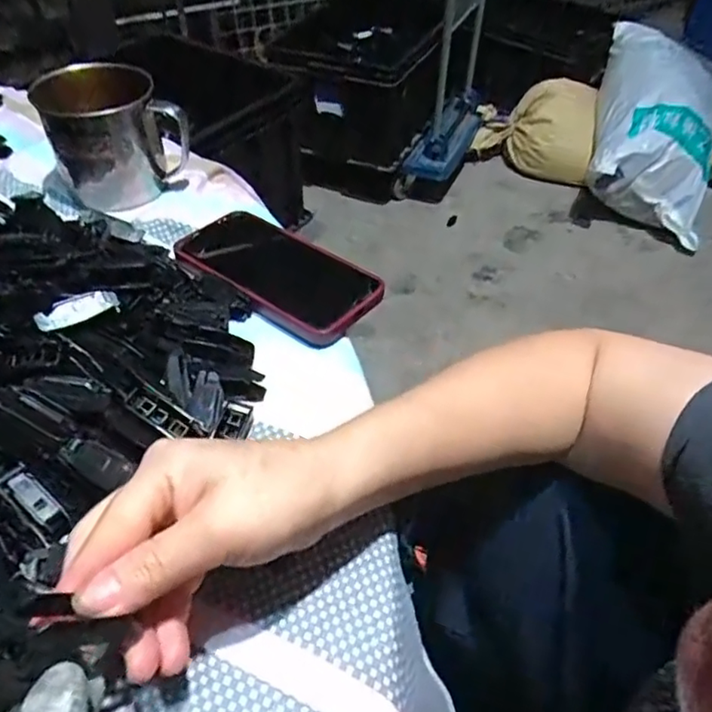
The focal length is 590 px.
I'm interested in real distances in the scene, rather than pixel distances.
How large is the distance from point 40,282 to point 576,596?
0.386m

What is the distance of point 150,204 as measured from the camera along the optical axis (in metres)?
0.537

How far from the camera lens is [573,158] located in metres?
2.048

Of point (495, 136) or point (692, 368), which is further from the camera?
point (495, 136)

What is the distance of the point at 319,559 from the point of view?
0.992ft

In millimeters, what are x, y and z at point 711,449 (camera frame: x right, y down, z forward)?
(161, 42, 268)

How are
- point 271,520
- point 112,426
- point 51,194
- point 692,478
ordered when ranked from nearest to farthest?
point 271,520, point 692,478, point 112,426, point 51,194

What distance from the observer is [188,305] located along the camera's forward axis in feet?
1.343

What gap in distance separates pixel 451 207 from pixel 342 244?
47.1 centimetres

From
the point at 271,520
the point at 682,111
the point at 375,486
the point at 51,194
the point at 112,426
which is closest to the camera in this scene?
the point at 271,520

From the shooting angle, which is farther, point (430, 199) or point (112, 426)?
point (430, 199)

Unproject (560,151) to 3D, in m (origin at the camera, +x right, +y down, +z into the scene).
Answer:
(0.715, -0.715, 2.070)

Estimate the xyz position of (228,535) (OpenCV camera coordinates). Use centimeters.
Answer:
(-4.7, 6.5, 21.6)

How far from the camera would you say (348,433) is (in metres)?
0.262

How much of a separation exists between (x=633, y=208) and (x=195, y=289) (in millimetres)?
1761

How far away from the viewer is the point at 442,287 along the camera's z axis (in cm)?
169.2

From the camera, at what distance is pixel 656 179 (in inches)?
70.41

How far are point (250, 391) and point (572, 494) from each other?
8.20 inches

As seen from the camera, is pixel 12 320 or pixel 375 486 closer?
pixel 375 486

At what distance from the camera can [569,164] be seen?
6.738 feet

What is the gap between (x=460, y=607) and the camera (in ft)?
1.471

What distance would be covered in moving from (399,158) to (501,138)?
1.652 feet

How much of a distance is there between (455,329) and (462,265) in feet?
0.746
